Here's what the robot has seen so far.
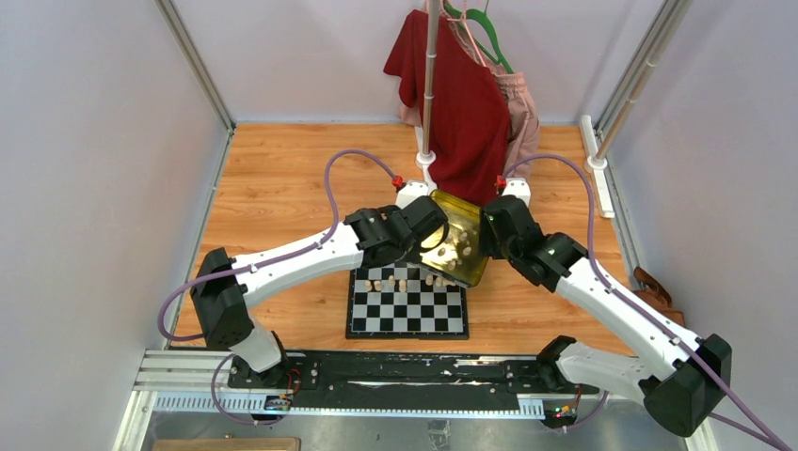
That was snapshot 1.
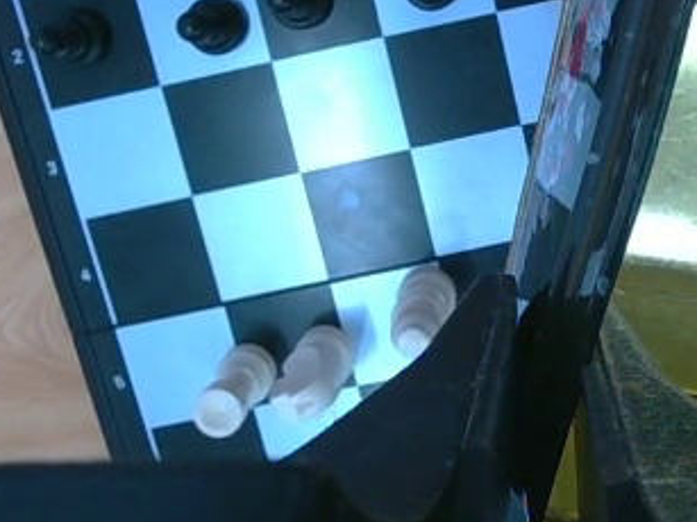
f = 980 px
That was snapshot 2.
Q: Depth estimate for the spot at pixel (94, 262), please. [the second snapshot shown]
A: 299 mm
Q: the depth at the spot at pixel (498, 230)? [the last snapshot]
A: 274 mm
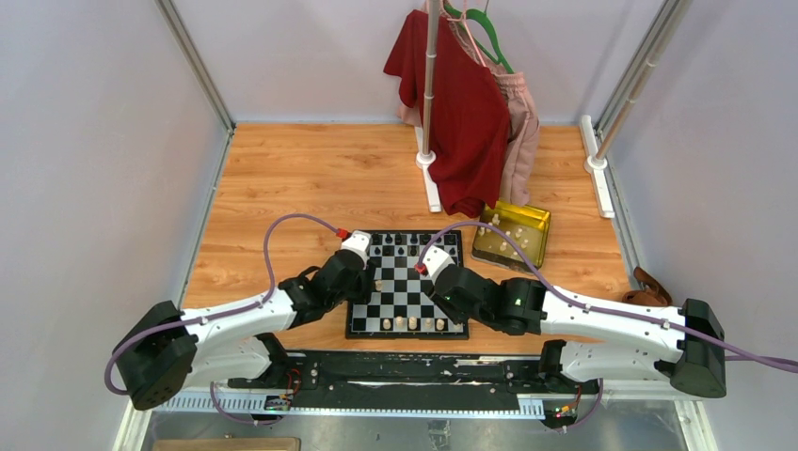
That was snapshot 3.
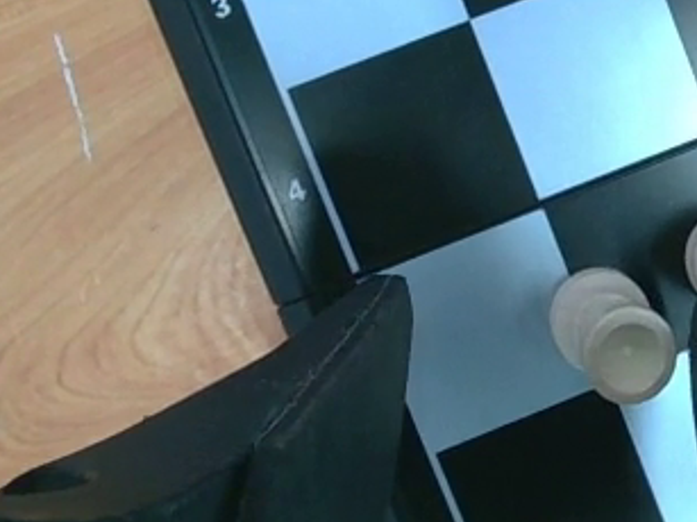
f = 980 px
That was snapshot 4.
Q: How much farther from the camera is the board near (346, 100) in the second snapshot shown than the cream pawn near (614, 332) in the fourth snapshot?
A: 143 mm
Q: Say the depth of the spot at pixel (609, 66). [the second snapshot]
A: 92 mm
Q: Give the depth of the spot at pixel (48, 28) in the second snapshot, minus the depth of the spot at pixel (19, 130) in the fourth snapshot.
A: 96 mm
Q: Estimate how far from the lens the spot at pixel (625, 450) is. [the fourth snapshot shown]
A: 162 mm
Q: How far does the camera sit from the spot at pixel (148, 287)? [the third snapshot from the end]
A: 298 mm
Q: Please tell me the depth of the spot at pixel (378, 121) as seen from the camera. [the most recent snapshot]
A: 160 mm
